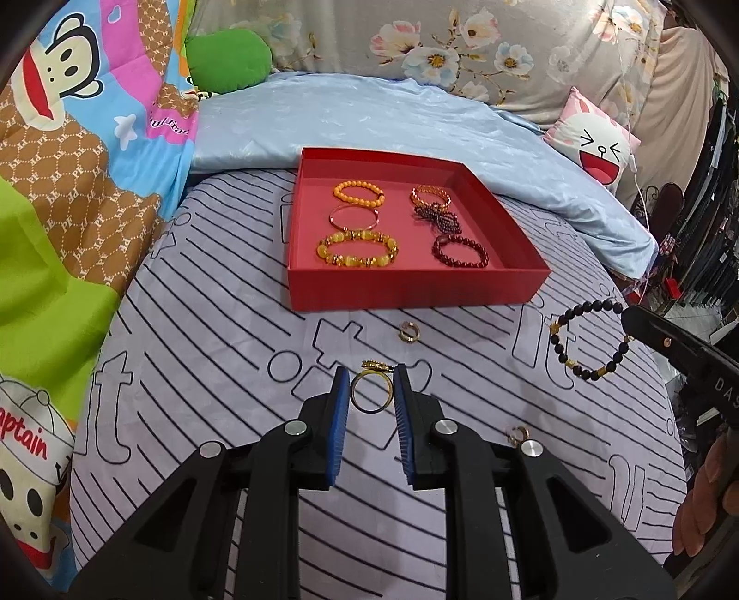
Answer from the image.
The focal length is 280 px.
The camera sees the point at (169, 161) at a depth of 12.0in.
Of the two, the point at (347, 459) and the point at (218, 298), the farther is the point at (218, 298).
The offset in depth of the point at (534, 243) relative to the point at (490, 365) is 5.3in.
The point at (441, 479) and the point at (387, 413) differ in depth, and the closer of them is the point at (441, 479).
The actual distance between the point at (490, 365) and the point at (218, 298) is close to 9.5in.
